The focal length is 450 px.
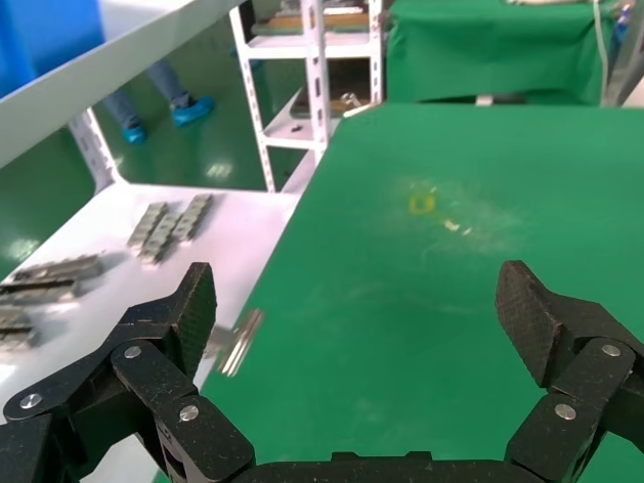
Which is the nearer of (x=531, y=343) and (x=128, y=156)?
(x=531, y=343)

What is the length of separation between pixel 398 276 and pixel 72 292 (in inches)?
18.79

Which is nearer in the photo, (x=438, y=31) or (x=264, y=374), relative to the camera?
(x=264, y=374)

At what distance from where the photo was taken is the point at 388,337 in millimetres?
417

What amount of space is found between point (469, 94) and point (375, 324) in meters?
1.047

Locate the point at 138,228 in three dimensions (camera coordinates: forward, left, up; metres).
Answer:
(0.756, 0.311, 0.022)

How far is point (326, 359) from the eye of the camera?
405 millimetres

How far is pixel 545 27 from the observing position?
110.5 centimetres

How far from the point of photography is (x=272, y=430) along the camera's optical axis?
36.0 cm

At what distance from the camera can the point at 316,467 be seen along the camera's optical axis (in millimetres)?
71

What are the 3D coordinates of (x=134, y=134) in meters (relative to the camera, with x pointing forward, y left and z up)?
(2.593, 1.090, 0.623)

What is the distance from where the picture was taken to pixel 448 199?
56.4cm

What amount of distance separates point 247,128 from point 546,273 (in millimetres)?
2333

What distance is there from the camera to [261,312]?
454 millimetres

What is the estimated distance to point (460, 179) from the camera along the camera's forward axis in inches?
23.27

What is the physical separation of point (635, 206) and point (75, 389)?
0.605 metres

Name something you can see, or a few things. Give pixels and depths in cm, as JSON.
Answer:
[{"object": "binder clip", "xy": [235, 343], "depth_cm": 42.9}]
